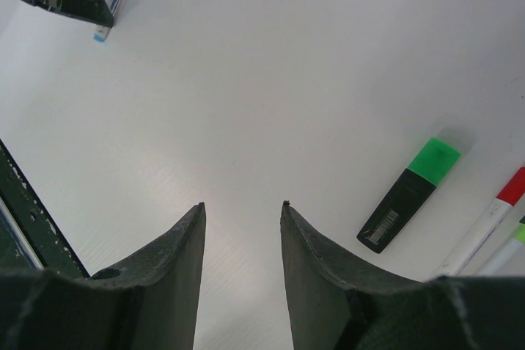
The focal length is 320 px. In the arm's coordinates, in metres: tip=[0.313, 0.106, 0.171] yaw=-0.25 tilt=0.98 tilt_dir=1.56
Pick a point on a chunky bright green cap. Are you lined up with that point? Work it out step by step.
Chunky bright green cap: pixel (432, 163)
Where the gripper would land if it went straight down: (300, 201)
Error right in the picture ~ 0.109 m
Error up in the picture ~ 0.033 m
Picture right, in the arm's axes = (cos(yaw), sin(yaw)) = (cos(-0.25), sin(-0.25)) = (0.969, -0.247)
Picture up, in the arm's axes = (-sin(yaw), cos(yaw)) = (0.247, 0.969)
Move = error right * picture right + error up * picture up = 0.109 * (0.969, -0.247) + 0.033 * (0.247, 0.969) = (0.114, 0.005) m
Goal = tip + move = (0.313, 0.106) + (0.114, 0.005) = (0.427, 0.111) m
Distance to move = sqrt(0.114**2 + 0.005**2) = 0.114 m
Lined up (within 0.02 m)? 0.114 >= 0.02, so no
